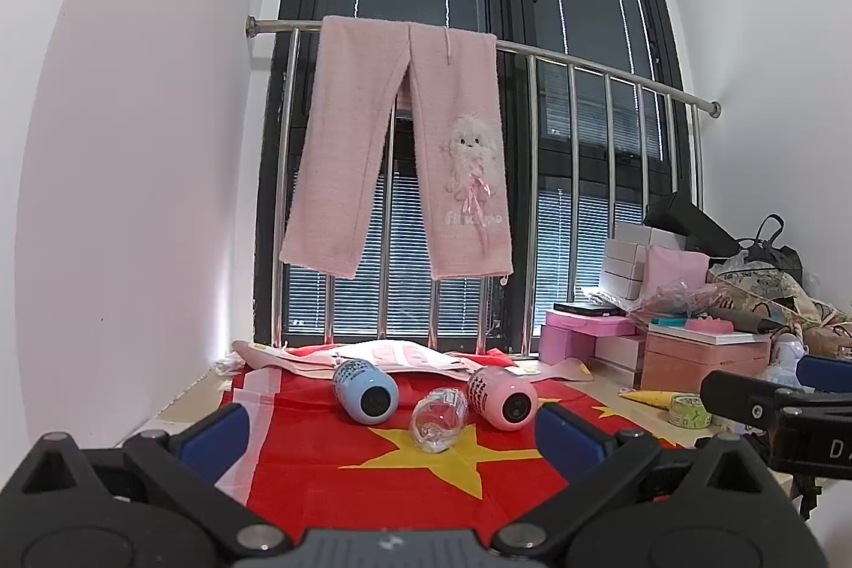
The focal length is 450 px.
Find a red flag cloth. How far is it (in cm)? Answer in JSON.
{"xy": [311, 466], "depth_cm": 47.3}
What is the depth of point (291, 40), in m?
1.010
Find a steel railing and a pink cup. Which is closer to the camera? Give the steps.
Steel railing: pixel (671, 94), depth ~ 117.0 cm
Pink cup: pixel (504, 398), depth ~ 59.4 cm
Comparison: 59.4 < 117.0
Answer: pink cup
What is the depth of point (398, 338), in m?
1.153
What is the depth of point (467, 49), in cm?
102.8
